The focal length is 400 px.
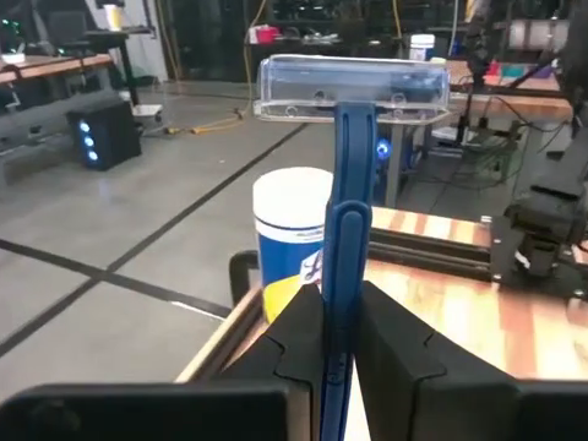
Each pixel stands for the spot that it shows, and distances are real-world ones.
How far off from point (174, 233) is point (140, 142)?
5.405 ft

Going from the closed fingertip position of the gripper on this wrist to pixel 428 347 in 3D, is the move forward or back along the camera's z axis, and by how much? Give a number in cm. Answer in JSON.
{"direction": "back", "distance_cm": 4.1}

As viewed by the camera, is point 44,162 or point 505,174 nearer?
point 505,174

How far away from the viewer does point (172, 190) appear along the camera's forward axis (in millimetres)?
3026

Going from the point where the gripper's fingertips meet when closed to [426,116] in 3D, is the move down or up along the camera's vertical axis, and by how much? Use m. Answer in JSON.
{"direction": "up", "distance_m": 0.045}

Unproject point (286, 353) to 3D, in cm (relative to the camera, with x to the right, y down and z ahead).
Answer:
(-0.1, 2.2, 6.6)

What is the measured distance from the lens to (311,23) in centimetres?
421.4

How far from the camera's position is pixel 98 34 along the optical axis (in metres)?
3.639

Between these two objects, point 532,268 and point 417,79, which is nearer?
point 417,79

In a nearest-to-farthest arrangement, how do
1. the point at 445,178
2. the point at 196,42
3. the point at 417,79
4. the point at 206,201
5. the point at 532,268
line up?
the point at 417,79, the point at 532,268, the point at 445,178, the point at 206,201, the point at 196,42

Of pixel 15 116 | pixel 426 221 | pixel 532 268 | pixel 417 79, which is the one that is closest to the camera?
pixel 417 79

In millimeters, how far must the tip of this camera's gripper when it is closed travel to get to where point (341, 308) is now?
16

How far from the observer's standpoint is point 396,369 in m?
0.065

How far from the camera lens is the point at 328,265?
0.092 m

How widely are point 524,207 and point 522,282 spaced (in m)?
0.121

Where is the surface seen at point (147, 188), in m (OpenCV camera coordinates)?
(-1.130, -0.251, 3.090)

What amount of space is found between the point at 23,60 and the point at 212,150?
65.40 inches

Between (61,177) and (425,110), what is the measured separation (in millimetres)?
3840

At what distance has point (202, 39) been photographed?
5009 mm

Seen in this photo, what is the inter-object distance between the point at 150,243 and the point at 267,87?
2.456m

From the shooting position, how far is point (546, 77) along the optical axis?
1762mm

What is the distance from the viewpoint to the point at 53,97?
353.1 cm

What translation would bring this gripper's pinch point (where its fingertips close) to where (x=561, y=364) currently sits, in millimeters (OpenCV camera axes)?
(316, 156, 364)

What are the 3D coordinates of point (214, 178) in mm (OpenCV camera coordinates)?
(-631, -338, 3200)

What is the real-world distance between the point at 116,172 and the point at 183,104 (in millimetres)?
2024

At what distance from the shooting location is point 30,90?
342.6 cm
